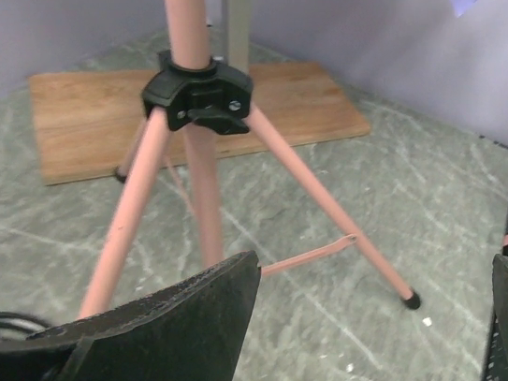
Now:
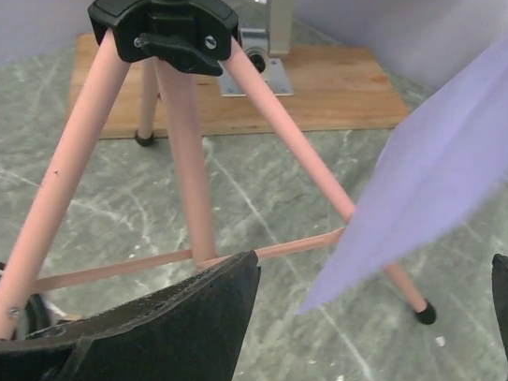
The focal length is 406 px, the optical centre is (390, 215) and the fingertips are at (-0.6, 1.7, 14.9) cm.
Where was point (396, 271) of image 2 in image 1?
[380, 267]
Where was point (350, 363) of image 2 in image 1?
[356, 352]
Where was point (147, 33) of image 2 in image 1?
[194, 108]
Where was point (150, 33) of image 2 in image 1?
[194, 108]
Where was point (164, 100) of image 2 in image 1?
[189, 152]
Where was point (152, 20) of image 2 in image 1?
[193, 96]
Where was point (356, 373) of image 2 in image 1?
[363, 360]
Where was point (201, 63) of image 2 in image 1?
[234, 125]
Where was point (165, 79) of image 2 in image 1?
[192, 136]
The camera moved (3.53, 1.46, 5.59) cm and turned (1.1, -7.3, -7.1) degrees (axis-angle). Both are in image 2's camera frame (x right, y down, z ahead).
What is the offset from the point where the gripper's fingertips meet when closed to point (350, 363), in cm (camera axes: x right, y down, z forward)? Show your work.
In image 1: (356, 352)
Lens distortion: small
Corrected for the turn = (356, 352) rotated by (-1.1, 7.3, 7.1) degrees = (390, 358)
Disparity in x = 390 - 350 = 40 px
Pixels from centre = 390 - 390 = 0 px
Depth = (focal length * move right - pixels from centre * move ahead) / disparity = (406 * 3.53 - 0 * 5.59) / 40 = (1433.18 - 0) / 40 = 1433.18 / 40 = 35.8 cm
Right of the camera: about -3.5 cm
Down from the camera: about 13.2 cm
Offset = (right, down, depth) - fingertips = (-3.5, 13.2, 35.8) - (-0.6, 1.7, 14.9) = (-2.9, 11.5, 20.9) cm
Between the fingers? no
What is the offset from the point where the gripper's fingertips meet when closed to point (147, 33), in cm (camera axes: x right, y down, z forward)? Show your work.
In image 1: (194, 108)
Lens distortion: small
Corrected for the turn = (194, 108) rotated by (-1.1, 7.3, 7.1) degrees = (268, 102)
Disparity in x = 268 - 147 = 121 px
Pixels from centre = 268 - 390 = -122 px
Depth = (focal length * move right - pixels from centre * move ahead) / disparity = (406 * 3.53 - (-122) * 5.59) / 121 = (1433.18 - (-681.98)) / 121 = 2115.16 / 121 = 17.5 cm
Right of the camera: about -10.7 cm
Down from the camera: about -7.9 cm
Offset = (right, down, depth) - fingertips = (-10.7, -7.9, 17.5) - (-0.6, 1.7, 14.9) = (-10.1, -9.6, 2.6) cm
Between the fingers? no
